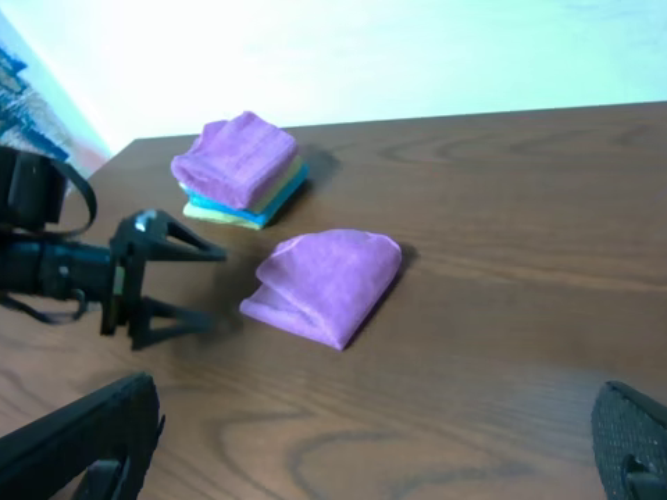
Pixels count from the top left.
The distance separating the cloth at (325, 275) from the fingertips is 40.2 cm.
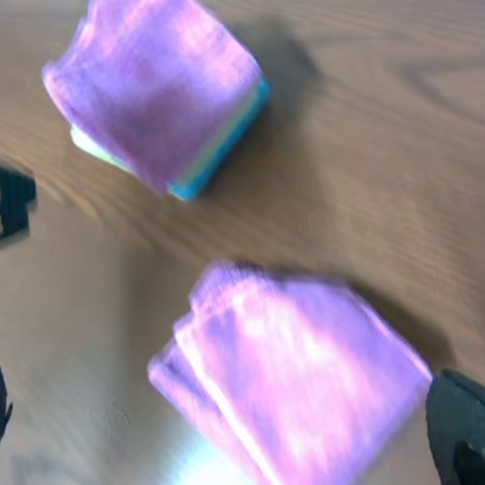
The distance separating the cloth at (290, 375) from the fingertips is 20.2 cm.
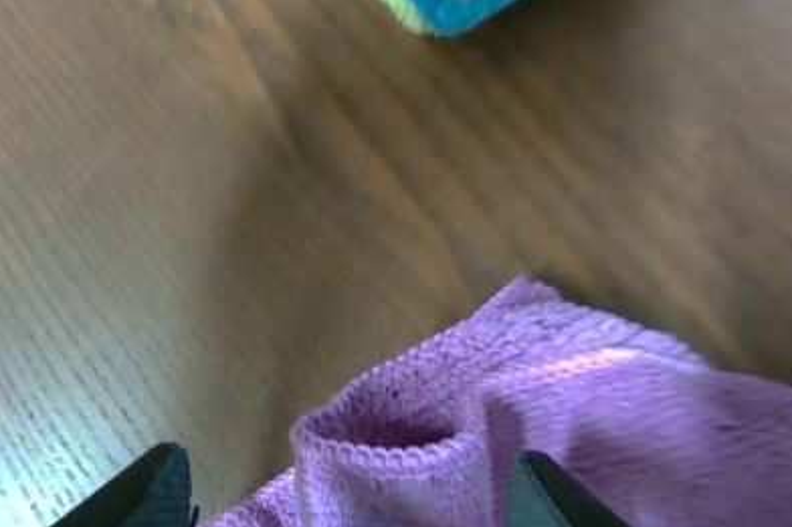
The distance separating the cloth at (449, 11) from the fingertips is 14.9 cm.
